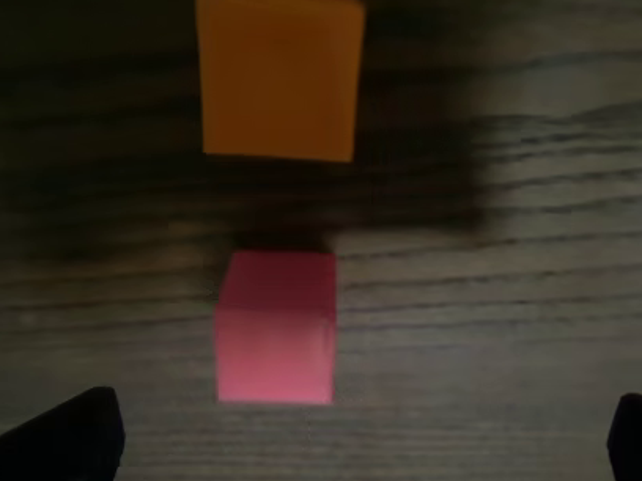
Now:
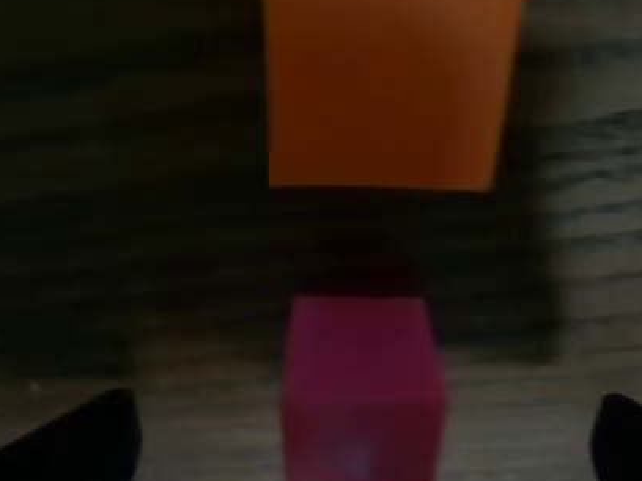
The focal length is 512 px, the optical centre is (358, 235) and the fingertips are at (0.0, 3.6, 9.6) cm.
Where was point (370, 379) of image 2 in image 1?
[281, 303]
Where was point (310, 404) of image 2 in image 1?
[236, 319]
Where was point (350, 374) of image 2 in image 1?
[267, 300]
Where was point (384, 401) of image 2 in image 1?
[289, 317]
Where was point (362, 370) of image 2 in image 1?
[277, 298]
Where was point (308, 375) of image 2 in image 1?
[236, 300]
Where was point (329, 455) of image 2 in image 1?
[250, 359]
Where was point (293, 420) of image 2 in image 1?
[223, 330]
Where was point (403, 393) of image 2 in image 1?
[304, 312]
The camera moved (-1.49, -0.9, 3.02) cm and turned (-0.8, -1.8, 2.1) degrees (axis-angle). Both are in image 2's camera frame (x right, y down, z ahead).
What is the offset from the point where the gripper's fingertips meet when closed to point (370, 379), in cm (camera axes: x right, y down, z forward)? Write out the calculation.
Same point in image 1: (281, 303)
Lens distortion: small
Corrected for the turn = (281, 303) rotated by (0.8, 1.8, -2.1) degrees = (300, 298)
Parallax in y = 298 - 379 = -81 px
Pixels from centre = 298 - 235 = 63 px
Depth = (focal length · move down - pixels from centre · move ahead) / parallax = (512 · (-0.9) - 63 · 3.02) / (-81) = (-460.8 - 190.26) / (-81) = -651.06 / (-81) = 8.0 cm
Right of the camera = (x - centre x) · depth / focal length = (370 - 358) · 8.0 / 512 = 0.2 cm
Down from the camera = (y - centre y) · depth / focal length = (379 - 235) · 8.0 / 512 = 2.2 cm
Offset = (right, down, depth) - fingertips = (0.2, 2.2, 8.0) - (0.0, 3.6, 9.6) = (0.2, -1.4, -1.6) cm
Between the fingers? no
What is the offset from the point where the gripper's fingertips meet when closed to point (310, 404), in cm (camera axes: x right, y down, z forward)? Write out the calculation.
Same point in image 1: (236, 319)
Lens distortion: small
Corrected for the turn = (236, 319) rotated by (0.8, 1.8, -2.1) degrees = (256, 315)
Parallax in y = 315 - 404 = -89 px
Pixels from centre = 315 - 235 = 80 px
Depth = (focal length · move down - pixels from centre · move ahead) / parallax = (512 · (-0.9) - 80 · 3.02) / (-89) = (-460.8 - 241.6) / (-89) = -702.4 / (-89) = 7.9 cm
Right of the camera = (x - centre x) · depth / focal length = (310 - 358) · 7.9 / 512 = -0.7 cm
Down from the camera = (y - centre y) · depth / focal length = (404 - 235) · 7.9 / 512 = 2.6 cm
Offset = (right, down, depth) - fingertips = (-0.7, 2.6, 7.9) - (0.0, 3.6, 9.6) = (-0.7, -1.0, -1.7) cm
Between the fingers? maybe
